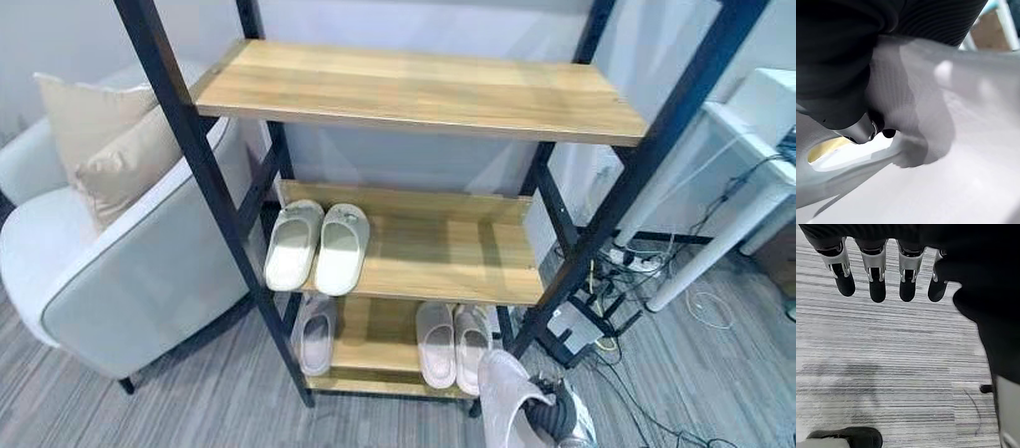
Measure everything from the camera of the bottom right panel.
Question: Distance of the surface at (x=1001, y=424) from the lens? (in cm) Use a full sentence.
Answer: The surface at (x=1001, y=424) appears at a camera distance of 8.1 centimetres.

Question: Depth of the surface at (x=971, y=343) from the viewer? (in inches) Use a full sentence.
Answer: From where the picture was taken, the surface at (x=971, y=343) is about 26.9 inches away.

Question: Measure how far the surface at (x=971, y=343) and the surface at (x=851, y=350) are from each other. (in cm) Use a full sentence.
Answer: The distance separating the surface at (x=971, y=343) and the surface at (x=851, y=350) is roughly 38.5 centimetres.

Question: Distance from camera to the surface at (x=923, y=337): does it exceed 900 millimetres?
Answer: no

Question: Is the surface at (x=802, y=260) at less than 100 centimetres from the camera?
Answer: yes

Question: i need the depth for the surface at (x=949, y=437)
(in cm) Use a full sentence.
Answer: The surface at (x=949, y=437) has a depth from the camera of 57.1 centimetres.

